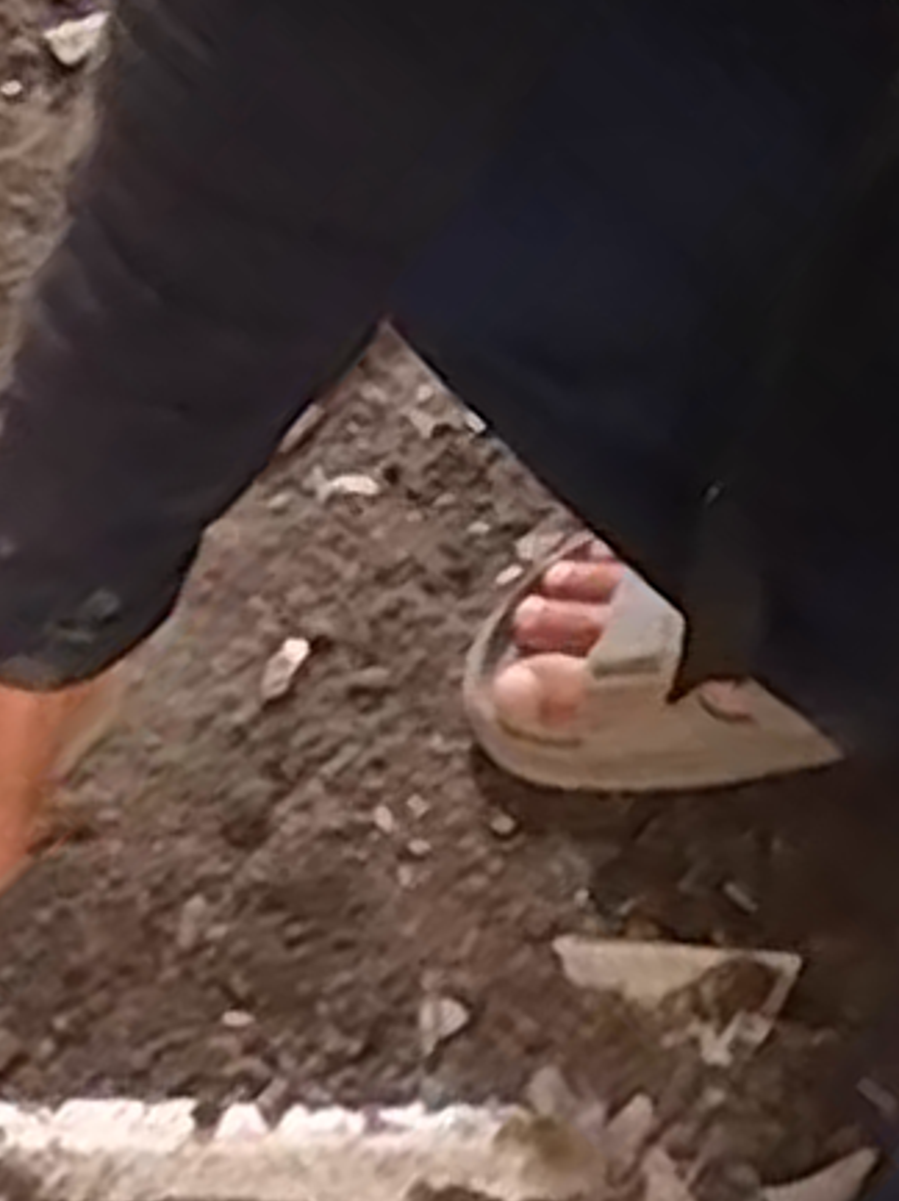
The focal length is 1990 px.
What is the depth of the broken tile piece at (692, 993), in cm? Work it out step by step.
Edge pixels: (552, 952), (800, 974)
Physical size ≈ 8.9 cm
Apparent size = √((800 − 552)² + (974 − 952)²) = 249 px
Distance from the camera = focal length × physical size ÷ apparent size = 1990 × 8.9 ÷ 249 = 71.1 cm
